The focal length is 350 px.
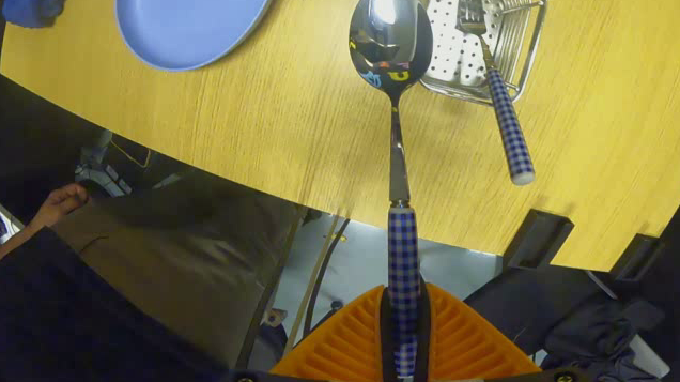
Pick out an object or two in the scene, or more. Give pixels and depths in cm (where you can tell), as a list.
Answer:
- wire holder (525,26)
- table (657,74): 23.9 cm
- fork (494,85): 19.9 cm
- spoon (391,47): 16.5 cm

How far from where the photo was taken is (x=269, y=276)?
0.518m

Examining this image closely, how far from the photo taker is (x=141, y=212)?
45.5 cm

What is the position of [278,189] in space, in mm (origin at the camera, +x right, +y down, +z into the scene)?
(-67, 0, 376)

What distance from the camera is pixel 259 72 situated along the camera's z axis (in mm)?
321

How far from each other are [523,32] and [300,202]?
29.4 cm

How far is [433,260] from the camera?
1.275 metres

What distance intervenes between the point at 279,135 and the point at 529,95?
25.2cm

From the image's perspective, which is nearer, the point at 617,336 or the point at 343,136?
the point at 343,136

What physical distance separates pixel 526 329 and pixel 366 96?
867mm

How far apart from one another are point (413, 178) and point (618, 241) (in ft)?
0.970

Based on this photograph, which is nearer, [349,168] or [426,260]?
[349,168]

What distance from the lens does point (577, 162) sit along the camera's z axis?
307 millimetres

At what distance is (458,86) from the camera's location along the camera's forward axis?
0.291m

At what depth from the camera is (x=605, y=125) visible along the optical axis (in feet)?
0.924

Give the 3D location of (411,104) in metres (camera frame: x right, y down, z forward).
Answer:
(0.065, -0.092, 0.311)

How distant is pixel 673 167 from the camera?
28.3 centimetres

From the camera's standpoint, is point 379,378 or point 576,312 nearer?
point 379,378
